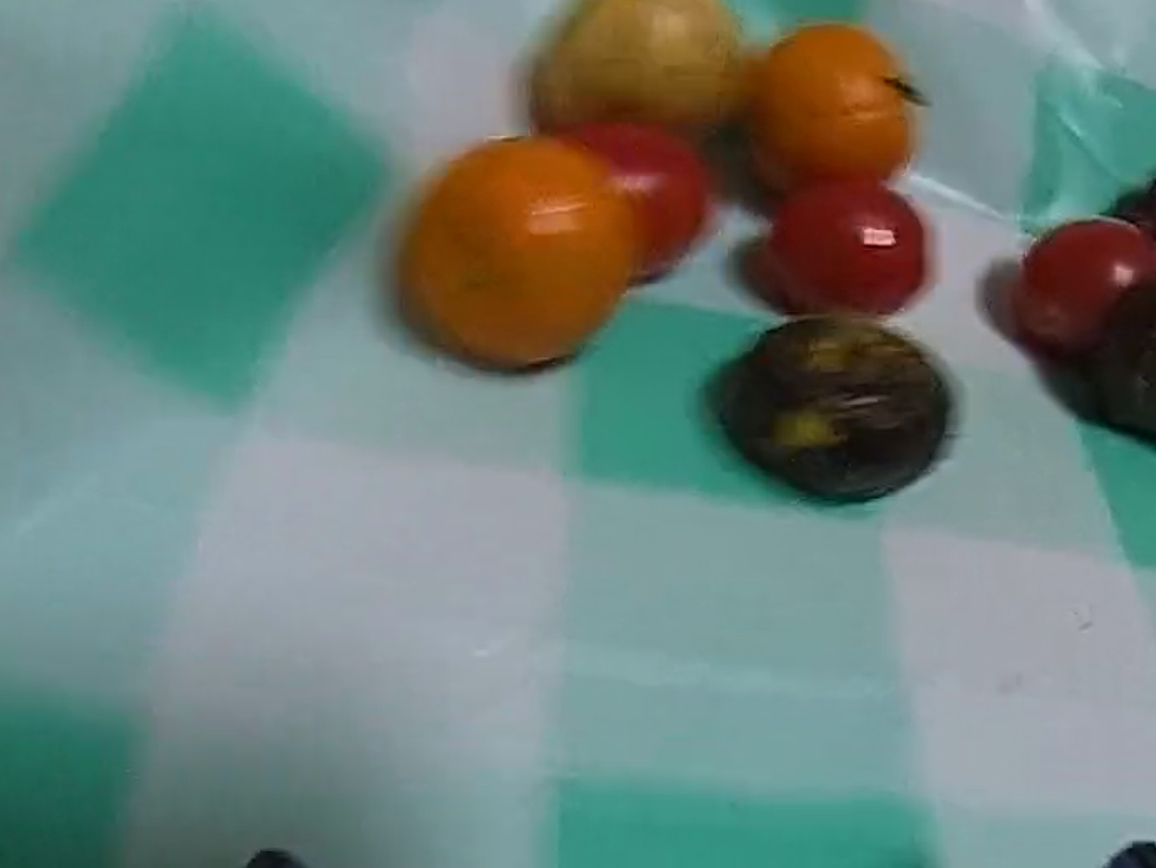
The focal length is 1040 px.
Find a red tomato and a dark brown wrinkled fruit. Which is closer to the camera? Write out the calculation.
Red tomato: at (851, 247), depth ~ 20.8 cm
Dark brown wrinkled fruit: at (833, 405), depth ~ 17.6 cm
Compare the depths: 17.6 < 20.8
Closer: dark brown wrinkled fruit
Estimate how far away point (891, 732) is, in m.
0.159
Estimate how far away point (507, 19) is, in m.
0.219
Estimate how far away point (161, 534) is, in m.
0.144
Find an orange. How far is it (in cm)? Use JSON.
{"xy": [525, 247], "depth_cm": 16.4}
